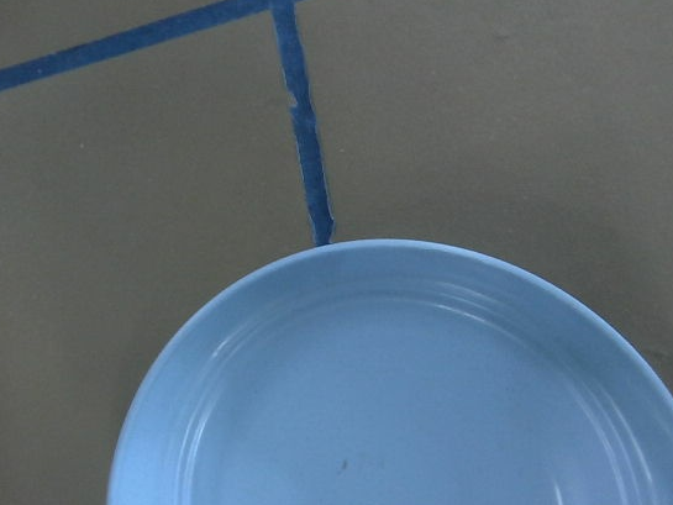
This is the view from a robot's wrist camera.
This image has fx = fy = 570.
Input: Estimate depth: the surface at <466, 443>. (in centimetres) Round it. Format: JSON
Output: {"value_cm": 20}
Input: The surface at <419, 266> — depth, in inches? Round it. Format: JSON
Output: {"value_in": 8}
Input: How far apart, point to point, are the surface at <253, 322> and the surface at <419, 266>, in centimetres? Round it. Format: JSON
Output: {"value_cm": 6}
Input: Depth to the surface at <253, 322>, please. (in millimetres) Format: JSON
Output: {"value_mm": 212}
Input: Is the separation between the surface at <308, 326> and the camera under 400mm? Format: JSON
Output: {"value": true}
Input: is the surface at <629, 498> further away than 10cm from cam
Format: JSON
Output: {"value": true}
